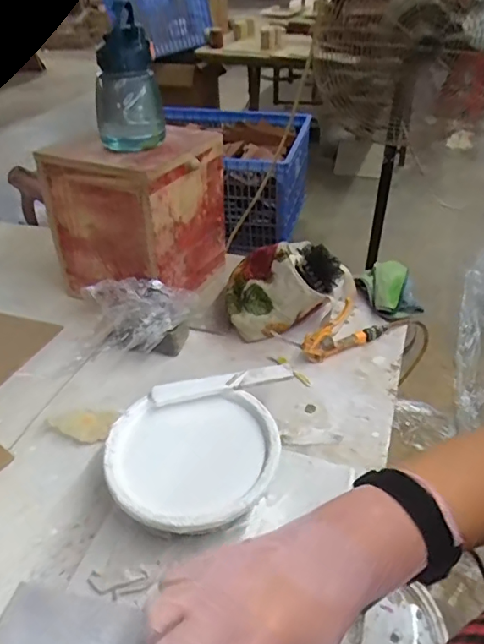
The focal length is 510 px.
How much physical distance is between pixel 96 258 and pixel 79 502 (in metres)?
0.47

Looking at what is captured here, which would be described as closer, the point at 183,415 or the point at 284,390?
the point at 183,415

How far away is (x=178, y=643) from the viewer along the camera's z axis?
0.24 meters

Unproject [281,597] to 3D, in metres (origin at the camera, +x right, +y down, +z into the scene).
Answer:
(0.020, 0.140, 0.259)

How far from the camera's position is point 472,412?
5.298 feet

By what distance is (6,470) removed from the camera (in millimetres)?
734

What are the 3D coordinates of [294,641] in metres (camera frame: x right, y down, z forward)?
(0.026, 0.158, 0.250)

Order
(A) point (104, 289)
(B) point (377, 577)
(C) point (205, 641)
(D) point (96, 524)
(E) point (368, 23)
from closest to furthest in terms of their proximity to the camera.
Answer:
1. (C) point (205, 641)
2. (B) point (377, 577)
3. (D) point (96, 524)
4. (A) point (104, 289)
5. (E) point (368, 23)

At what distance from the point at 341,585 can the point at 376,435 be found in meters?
0.51

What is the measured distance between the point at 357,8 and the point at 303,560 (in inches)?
109.74

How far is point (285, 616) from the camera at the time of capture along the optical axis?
25.2 cm

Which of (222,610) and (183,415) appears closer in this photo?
(222,610)

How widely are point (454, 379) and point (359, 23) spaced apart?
5.792ft

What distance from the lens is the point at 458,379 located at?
5.625 feet

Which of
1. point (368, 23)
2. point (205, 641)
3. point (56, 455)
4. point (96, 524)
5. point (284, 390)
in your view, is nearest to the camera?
point (205, 641)

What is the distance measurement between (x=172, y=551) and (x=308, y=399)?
1.076 feet

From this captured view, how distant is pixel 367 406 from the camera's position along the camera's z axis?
808 millimetres

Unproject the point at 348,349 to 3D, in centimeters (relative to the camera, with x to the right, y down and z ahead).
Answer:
(19.3, 5.0, 92.0)

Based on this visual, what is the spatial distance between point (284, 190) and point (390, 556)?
75.23 inches

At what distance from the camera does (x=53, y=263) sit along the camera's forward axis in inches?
45.53

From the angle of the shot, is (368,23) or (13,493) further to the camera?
(368,23)

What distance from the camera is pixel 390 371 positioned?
868 millimetres

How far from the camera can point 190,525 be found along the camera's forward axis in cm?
56.6
